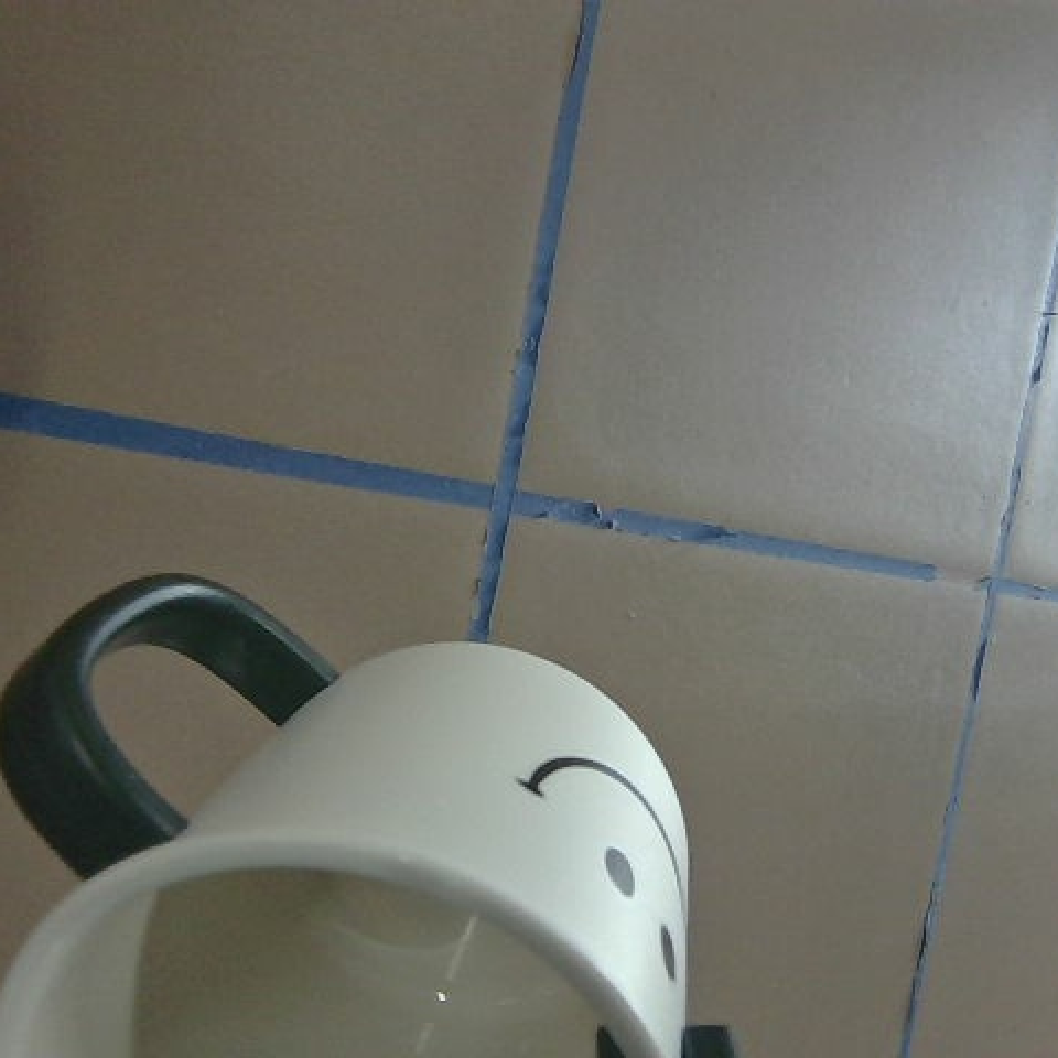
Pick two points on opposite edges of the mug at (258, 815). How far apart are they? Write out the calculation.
True size ≈ 9.6 cm
Endpoints: (25, 815), (682, 815)
Size in pixels = 682 - 25 = 657 px
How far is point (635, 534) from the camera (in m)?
0.445
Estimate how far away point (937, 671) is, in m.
0.622
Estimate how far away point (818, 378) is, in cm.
50.8
